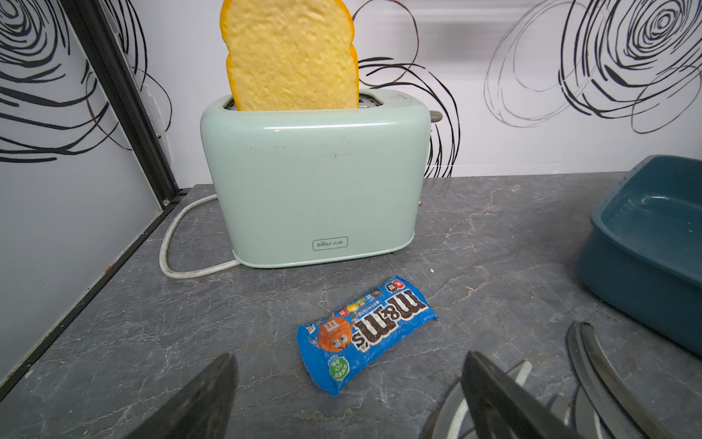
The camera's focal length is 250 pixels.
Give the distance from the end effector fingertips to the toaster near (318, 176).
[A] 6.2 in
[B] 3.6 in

[A]

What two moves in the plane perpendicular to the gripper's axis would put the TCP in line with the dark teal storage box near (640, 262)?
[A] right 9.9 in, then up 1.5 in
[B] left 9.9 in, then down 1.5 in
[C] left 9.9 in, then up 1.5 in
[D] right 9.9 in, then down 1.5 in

[D]

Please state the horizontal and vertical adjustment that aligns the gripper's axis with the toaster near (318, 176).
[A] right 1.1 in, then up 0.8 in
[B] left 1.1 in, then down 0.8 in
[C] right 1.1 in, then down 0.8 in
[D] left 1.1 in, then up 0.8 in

[D]

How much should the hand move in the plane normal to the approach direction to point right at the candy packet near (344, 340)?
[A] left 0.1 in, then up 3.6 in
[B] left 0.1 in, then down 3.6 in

[B]

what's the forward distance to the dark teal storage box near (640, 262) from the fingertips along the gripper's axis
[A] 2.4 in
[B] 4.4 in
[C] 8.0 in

[B]

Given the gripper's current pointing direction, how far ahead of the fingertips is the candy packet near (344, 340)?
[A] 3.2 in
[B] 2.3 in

[A]

